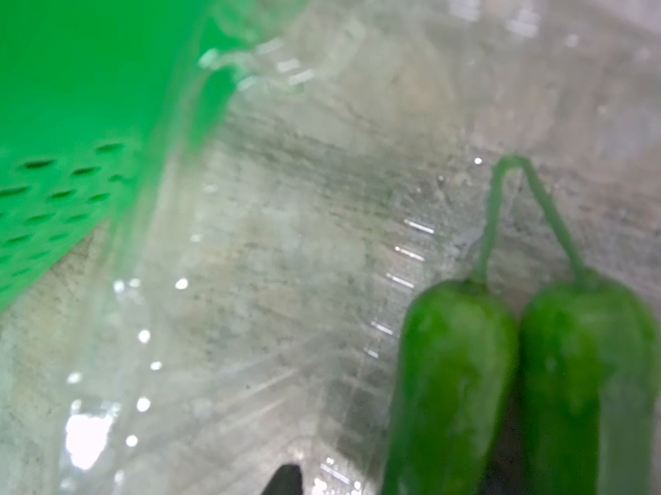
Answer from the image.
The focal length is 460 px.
Input: how far apart pixel (74, 492) and pixel (551, 218)
A) 15 centimetres B) 33 centimetres C) 22 centimetres
Output: A
Input: how far apart pixel (270, 87) and pixel (240, 258)
Round it.
Output: 4 centimetres
Input: how far apart pixel (115, 489) and pixel (548, 483)
A) 6 centimetres B) 12 centimetres
Output: B
Input: Estimate the camera's range to pixel (115, 489).
A) 7 centimetres B) 14 centimetres
Output: B
Input: Along the viewing direction, how far away is pixel (74, 492)?
A) 23 centimetres B) 14 centimetres
Output: B
